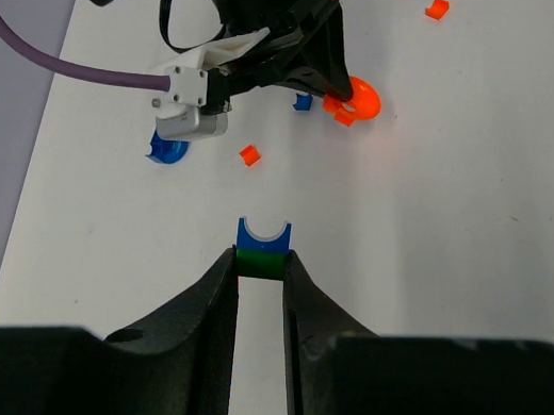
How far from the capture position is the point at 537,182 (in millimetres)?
322

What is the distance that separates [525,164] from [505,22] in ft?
0.465

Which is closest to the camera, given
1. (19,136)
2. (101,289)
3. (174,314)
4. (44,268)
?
(174,314)

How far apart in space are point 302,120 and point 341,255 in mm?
148

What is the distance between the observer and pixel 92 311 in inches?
17.70

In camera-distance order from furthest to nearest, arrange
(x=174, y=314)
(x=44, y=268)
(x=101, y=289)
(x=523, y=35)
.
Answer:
(x=44, y=268)
(x=101, y=289)
(x=523, y=35)
(x=174, y=314)

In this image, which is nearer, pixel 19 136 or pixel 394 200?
pixel 394 200

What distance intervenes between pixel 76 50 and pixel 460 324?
2.083 feet

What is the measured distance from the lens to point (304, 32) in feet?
0.879

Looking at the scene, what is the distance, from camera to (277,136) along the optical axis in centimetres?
43.1

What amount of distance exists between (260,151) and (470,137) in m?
0.199

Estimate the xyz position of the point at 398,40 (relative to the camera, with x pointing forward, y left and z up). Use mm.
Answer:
(413, -121, 166)

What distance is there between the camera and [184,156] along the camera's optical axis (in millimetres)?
471

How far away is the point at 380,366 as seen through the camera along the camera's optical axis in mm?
33

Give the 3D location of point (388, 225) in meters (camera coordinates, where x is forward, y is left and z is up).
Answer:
(0.357, -0.095, -0.015)

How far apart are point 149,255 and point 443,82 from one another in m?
0.339

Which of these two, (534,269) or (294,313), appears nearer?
(294,313)

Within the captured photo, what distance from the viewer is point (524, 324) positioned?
0.295 metres

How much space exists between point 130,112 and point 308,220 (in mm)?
293

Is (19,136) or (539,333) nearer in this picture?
(539,333)

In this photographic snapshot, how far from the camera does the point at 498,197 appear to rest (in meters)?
0.329

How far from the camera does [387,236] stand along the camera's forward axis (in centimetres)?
35.4

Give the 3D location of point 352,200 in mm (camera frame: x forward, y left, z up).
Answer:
(376, -68, 6)
